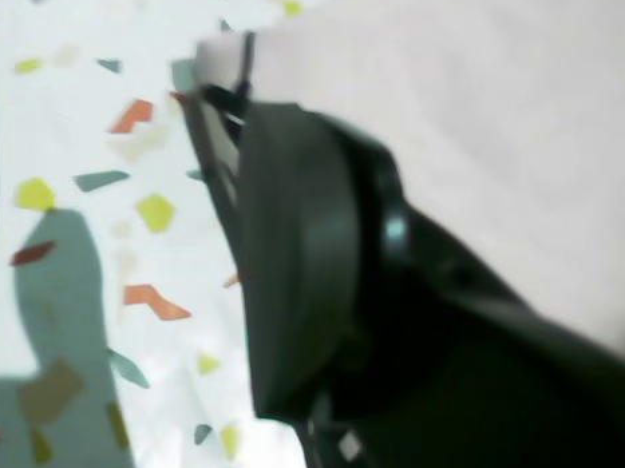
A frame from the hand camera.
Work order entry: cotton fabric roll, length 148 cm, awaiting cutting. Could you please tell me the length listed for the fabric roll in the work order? The listed length of the fabric roll is 148 cm.
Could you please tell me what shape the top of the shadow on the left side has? Rounded, like a fingertip
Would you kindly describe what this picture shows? A blurry black gripper reaches over a pale, smooth material lying on a white surface patterned with colourful terrazzo-like flecks.
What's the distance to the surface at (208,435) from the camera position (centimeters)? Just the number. 20.2
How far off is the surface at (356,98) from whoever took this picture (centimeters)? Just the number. 24.3
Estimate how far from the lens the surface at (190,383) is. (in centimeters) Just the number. 20.5
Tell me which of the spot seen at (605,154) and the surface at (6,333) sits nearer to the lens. surface at (6,333)
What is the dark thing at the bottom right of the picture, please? Black gripper, blurry
